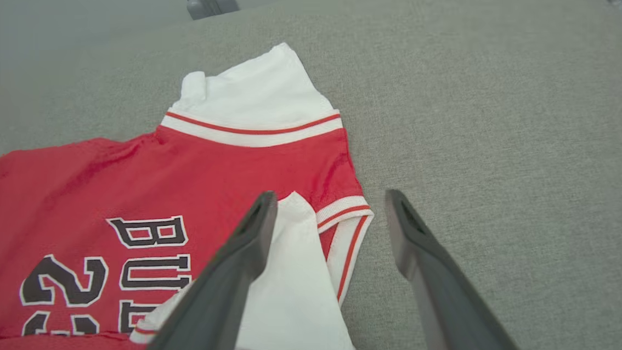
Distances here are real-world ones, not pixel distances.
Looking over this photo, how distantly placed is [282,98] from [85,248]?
0.22m

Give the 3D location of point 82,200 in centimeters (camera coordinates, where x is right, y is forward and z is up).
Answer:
(-21.3, 25.1, -2.4)

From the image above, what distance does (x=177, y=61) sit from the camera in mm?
314

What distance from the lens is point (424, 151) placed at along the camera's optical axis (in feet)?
0.71

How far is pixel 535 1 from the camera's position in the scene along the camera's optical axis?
0.28 metres

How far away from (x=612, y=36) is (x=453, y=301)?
0.36 meters

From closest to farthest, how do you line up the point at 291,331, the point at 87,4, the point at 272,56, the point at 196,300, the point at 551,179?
1. the point at 196,300
2. the point at 291,331
3. the point at 551,179
4. the point at 272,56
5. the point at 87,4

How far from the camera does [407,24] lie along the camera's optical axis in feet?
0.93

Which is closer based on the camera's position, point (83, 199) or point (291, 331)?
point (291, 331)

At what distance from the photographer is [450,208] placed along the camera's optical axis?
0.20m

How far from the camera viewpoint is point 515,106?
0.733 feet

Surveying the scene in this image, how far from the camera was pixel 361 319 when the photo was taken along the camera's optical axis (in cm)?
18.1

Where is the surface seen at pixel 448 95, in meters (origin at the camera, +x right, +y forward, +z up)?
(0.123, 0.237, 0.071)

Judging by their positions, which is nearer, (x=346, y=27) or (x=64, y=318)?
(x=64, y=318)

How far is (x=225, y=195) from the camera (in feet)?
0.73

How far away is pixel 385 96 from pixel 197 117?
0.558 feet

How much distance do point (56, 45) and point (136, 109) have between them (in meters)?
0.63

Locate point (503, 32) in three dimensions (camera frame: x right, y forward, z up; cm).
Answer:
(19.4, 26.0, 14.5)

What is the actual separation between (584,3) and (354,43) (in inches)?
10.30

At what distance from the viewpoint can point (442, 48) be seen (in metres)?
0.26

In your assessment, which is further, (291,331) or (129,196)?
(129,196)

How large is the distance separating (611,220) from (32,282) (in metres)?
0.47

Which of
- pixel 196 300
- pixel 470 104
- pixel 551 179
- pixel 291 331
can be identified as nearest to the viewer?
pixel 196 300
